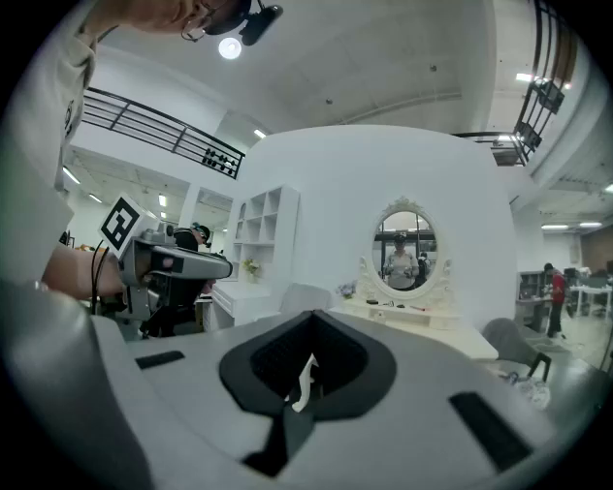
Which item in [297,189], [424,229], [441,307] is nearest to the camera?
[441,307]

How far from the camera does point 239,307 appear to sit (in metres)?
1.107

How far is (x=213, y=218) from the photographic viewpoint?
381.0 cm

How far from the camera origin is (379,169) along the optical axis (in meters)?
1.061

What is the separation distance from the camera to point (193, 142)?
2587 millimetres

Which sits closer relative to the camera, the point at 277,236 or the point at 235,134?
the point at 277,236

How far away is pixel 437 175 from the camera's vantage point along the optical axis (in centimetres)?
75.7

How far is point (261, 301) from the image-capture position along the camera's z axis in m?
1.274

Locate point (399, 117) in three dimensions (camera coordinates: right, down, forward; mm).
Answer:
(2428, -3373, 2685)

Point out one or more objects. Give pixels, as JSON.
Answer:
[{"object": "oval mirror", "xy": [405, 247]}]

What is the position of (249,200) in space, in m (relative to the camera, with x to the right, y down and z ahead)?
(-0.800, -0.618, 1.937)

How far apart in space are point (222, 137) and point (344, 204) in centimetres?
435.6

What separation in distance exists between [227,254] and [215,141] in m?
3.078

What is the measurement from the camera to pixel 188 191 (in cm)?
247.7

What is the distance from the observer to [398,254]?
0.924 metres

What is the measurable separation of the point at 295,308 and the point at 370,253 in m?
0.836

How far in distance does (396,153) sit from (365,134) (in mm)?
450

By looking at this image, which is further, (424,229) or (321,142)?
(321,142)
